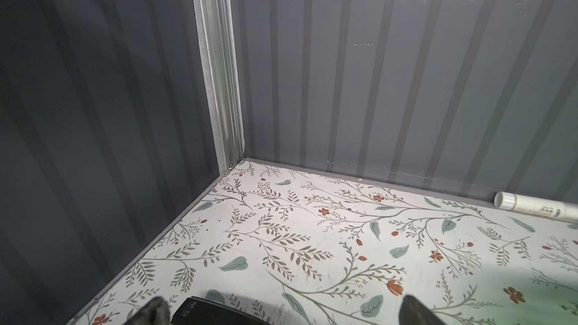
Operator: If the gripper must move toward the lid at pixel (504, 200), should it shift right or left in the camera image?
Robot: Right.
Operator: Panning which way, right or left, would be a mistake if you want the lid at pixel (504, 200) centred in the shot?
Robot: Left.
